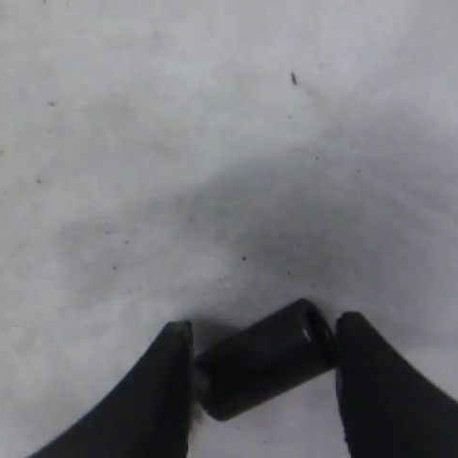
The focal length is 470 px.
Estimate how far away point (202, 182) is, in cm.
10.4
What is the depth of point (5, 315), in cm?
11.4
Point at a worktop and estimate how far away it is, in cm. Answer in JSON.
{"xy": [237, 114], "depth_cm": 9.8}
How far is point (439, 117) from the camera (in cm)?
10.1
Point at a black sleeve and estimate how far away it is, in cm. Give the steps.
Pixel: (257, 371)
Edge pixels: (246, 328), (279, 394)
Size in pixels = sqrt((279 - 246)^2 + (394 - 328)^2) = 74 px
Real size ≈ 1.8 cm
Depth = focal length * real size / size in pixels = 470 * 1.8 / 74 = 11.4 cm
